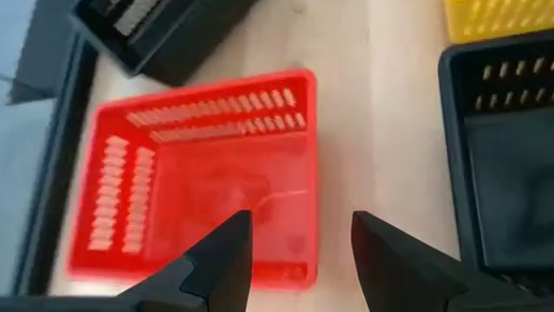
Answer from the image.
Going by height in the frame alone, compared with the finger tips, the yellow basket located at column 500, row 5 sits higher.
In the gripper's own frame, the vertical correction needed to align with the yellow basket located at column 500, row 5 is 2.9 inches up.
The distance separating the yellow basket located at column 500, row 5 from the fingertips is 6.2 inches.
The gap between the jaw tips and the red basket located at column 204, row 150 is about 6.2 inches.
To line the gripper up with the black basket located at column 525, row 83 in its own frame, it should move 4.5 inches to the right and 1.5 inches up.
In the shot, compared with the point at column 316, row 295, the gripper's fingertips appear higher.
